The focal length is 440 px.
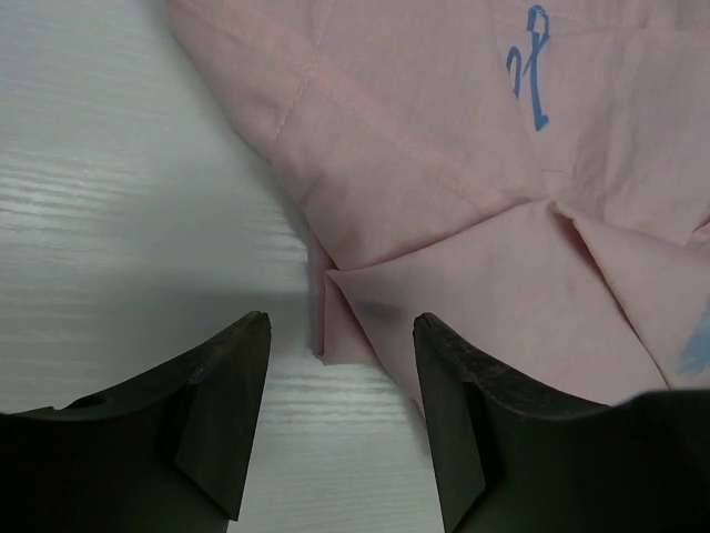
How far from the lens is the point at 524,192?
0.195m

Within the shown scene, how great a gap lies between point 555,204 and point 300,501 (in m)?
0.167

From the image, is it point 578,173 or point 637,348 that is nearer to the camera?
point 578,173

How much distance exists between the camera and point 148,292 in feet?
0.469

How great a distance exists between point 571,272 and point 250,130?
6.23 inches

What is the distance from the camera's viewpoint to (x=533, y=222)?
19.2 cm

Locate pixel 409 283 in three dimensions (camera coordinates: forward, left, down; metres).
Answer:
(0.162, -0.019, 0.004)

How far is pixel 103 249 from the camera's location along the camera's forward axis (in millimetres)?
137

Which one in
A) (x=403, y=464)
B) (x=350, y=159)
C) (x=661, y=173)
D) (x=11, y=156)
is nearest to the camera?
(x=11, y=156)

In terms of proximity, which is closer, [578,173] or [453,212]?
[453,212]

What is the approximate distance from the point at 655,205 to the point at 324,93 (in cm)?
19.2

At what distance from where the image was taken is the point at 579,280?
0.209 m

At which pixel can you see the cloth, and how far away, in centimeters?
[467, 168], 17.9 centimeters

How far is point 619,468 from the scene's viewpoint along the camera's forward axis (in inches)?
1.61

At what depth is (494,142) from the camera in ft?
0.613

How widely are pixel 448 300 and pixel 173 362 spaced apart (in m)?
0.106

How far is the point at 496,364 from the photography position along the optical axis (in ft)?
0.315

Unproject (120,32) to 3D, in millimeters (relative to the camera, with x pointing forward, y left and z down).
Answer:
(133, 74, -74)
